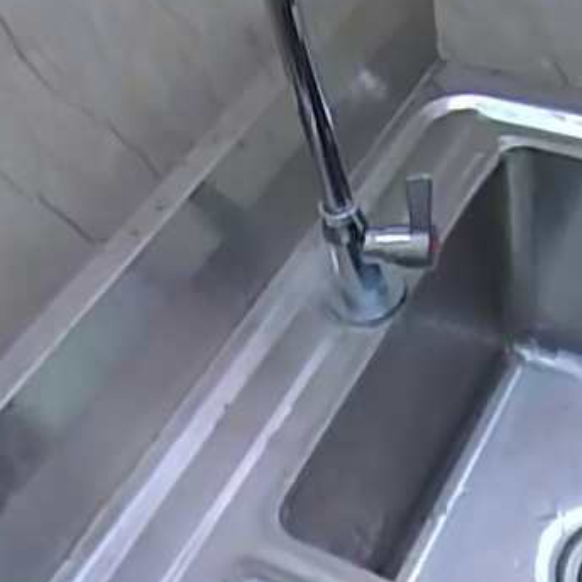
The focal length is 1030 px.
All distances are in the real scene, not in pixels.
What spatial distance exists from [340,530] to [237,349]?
0.451 ft

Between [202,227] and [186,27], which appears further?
[186,27]

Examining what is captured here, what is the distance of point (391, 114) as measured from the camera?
0.801 m

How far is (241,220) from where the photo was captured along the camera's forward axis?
2.219 ft

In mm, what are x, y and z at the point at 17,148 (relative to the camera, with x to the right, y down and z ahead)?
(-163, -86, 630)

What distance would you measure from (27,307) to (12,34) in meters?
0.170

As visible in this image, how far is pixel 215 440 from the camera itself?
63.5cm

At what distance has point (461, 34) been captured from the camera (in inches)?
40.26

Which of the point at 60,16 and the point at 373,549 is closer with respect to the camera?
the point at 60,16

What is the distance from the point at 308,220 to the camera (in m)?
0.703

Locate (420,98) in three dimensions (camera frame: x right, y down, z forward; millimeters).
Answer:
(104, -155, 818)

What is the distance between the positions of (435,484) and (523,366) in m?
0.147

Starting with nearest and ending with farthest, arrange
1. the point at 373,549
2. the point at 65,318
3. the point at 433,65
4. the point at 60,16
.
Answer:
the point at 65,318, the point at 60,16, the point at 373,549, the point at 433,65

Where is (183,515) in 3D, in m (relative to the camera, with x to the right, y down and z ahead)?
(-0.060, 0.126, 0.609)

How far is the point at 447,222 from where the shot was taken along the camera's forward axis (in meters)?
0.758

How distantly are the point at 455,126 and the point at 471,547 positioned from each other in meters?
0.331

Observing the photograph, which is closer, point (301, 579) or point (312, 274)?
point (301, 579)

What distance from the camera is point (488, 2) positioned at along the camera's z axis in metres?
0.992

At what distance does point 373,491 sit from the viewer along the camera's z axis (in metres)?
0.748

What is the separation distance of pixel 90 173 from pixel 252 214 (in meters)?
0.110

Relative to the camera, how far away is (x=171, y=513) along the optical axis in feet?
1.989

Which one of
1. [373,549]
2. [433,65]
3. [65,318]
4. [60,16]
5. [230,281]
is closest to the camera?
[65,318]

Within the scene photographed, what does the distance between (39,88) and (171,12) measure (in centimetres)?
13.3
